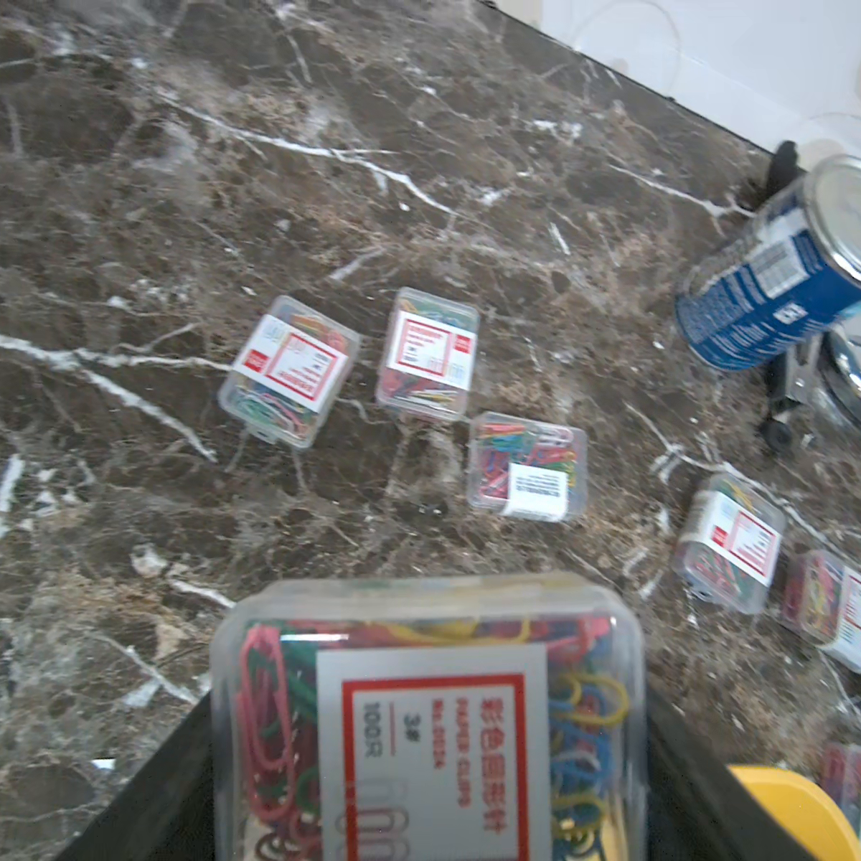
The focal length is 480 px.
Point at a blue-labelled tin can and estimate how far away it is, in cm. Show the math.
Location: (831, 246)
Opposite edges: (764, 205), (828, 327)
Size in the image = sqrt((828 - 764)^2 + (327 - 205)^2) = 138 px
Physical size: about 8.0 cm
Distance from the camera = focal length * physical size / size in the image = 480 * 8.0 / 138 = 27.8 cm
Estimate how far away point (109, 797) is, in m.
0.21
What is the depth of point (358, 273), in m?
0.31
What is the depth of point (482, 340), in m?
0.32
